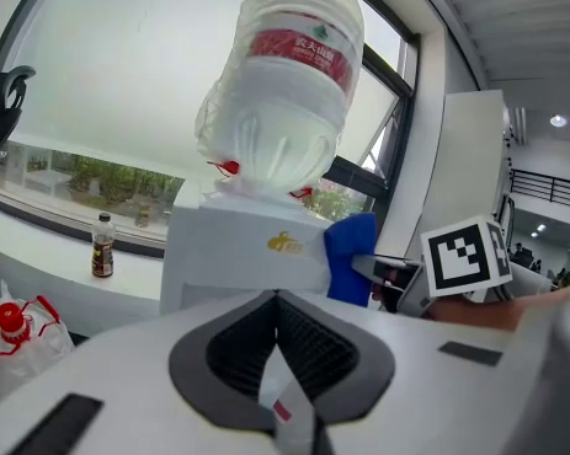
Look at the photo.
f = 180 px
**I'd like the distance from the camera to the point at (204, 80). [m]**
0.645

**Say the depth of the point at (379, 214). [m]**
1.327

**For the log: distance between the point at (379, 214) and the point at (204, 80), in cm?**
140.6

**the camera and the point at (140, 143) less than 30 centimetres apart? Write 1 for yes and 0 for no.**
0

